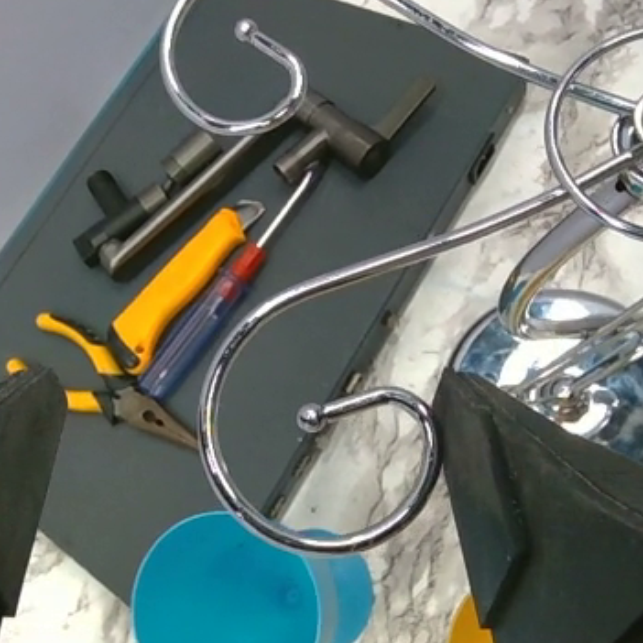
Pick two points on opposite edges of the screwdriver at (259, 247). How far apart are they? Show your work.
Real size: about 19.4 cm
Opposite edges: (148, 393), (323, 165)
Size in the image = sqrt((323 - 148)^2 + (393 - 165)^2) = 287 px
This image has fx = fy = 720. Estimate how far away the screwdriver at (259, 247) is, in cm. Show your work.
Depth = focal length * real size / size in the image = 720 * 19.4 / 287 = 48.7 cm
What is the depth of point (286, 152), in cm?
48.8
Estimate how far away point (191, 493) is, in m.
0.451
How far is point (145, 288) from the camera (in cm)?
49.0
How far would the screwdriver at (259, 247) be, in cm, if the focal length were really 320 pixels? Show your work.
Depth = focal length * real size / size in the image = 320 * 19.4 / 287 = 21.6 cm
